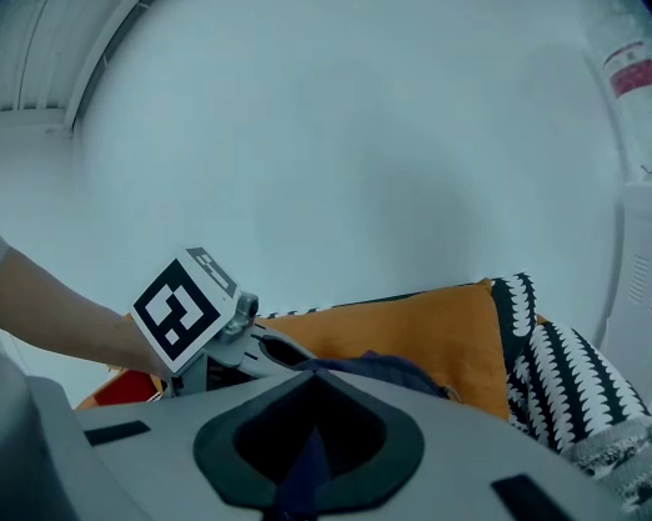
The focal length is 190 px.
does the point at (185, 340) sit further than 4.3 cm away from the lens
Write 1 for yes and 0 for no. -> 1
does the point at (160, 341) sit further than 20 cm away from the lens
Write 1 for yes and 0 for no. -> 0
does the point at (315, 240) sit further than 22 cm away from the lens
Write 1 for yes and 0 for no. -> 1
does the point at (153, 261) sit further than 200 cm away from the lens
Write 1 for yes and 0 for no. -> 0
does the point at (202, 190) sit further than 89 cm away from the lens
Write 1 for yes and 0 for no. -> 0
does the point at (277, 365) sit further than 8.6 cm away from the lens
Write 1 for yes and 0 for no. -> 1
